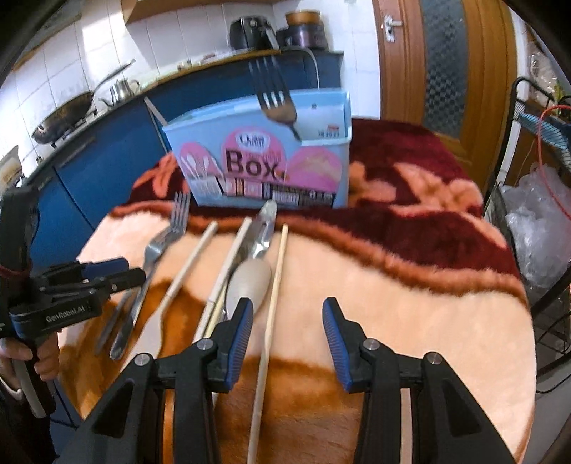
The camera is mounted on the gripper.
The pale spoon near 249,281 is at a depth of 154mm.
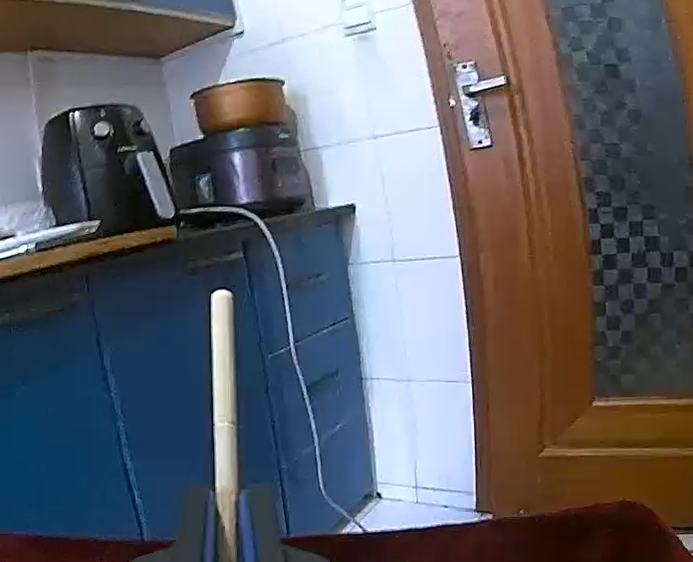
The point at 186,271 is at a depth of 1016mm.
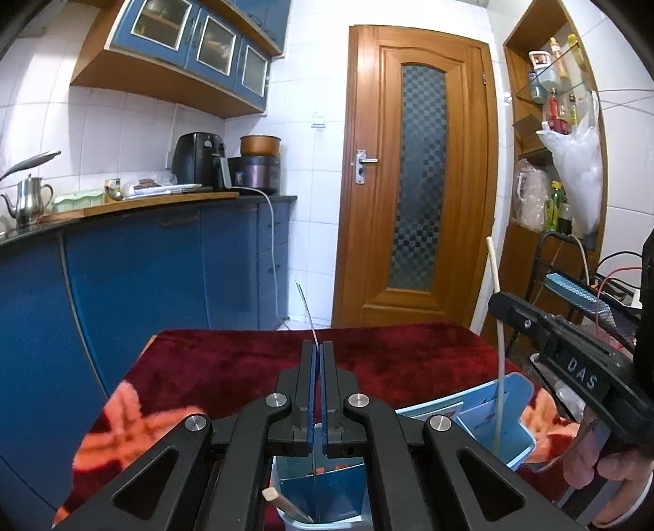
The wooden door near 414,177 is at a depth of 1230mm.
